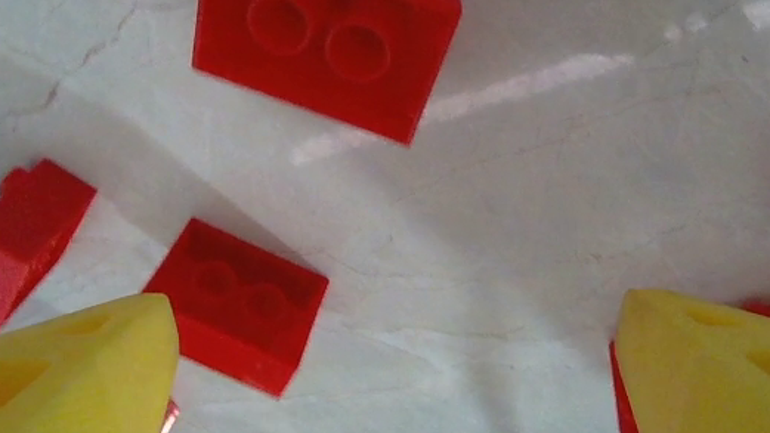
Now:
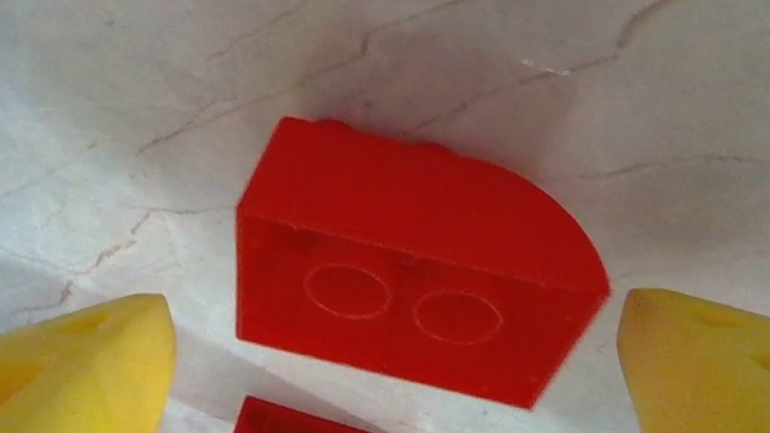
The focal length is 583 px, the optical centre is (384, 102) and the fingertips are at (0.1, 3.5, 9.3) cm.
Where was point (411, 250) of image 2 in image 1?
out of view
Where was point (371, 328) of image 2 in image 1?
[293, 64]
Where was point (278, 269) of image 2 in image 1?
[226, 5]
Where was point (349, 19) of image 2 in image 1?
out of view
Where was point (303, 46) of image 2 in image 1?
out of view
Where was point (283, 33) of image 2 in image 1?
out of view
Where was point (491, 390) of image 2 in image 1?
[380, 127]
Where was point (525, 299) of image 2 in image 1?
[401, 35]
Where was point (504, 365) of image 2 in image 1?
[390, 103]
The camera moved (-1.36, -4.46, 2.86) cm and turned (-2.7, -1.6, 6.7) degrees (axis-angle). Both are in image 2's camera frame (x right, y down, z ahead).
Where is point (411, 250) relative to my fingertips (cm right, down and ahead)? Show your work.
Match in image 1: out of view, so can't triangulate
Estimated depth ≈ 7.2 cm
Right of the camera = (x - centre x) * depth / focal length = (411 - 384) * 7.2 / 583 = 0.3 cm
Down from the camera = (y - centre y) * depth / focal length = (250 - 102) * 7.2 / 583 = 1.8 cm
From the fingertips = (right, down, depth) - fingertips = (0.3, 1.8, 7.2) - (0.1, 3.5, 9.3) = (0.2, -1.7, -2.1) cm
Between the fingers? no
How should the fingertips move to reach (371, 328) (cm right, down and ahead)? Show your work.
Match in image 1: (293, 64)
Lens distortion: small
With the camera's turn undone = (293, 64) rotated by (2.7, 1.6, -6.7) degrees = (304, 47)
Parallax in y = 47 - 328 = -281 px
Pixels from centre = 47 - 102 = -55 px
Depth = (focal length * move down - pixels from centre * move ahead) / parallax = (583 * (-4.46) - (-55) * 2.86) / (-281) = (-2600.18 - (-157.3)) / (-281) = -2442.88 / (-281) = 8.7 cm
Right of the camera = (x - centre x) * depth / focal length = (371 - 384) * 8.7 / 583 = -0.2 cm
Down from the camera = (y - centre y) * depth / focal length = (328 - 102) * 8.7 / 583 = 3.4 cm
From the fingertips = (right, down, depth) - fingertips = (-0.2, 3.4, 8.7) - (0.1, 3.5, 9.3) = (-0.3, -0.1, -0.6) cm
Between the fingers? yes
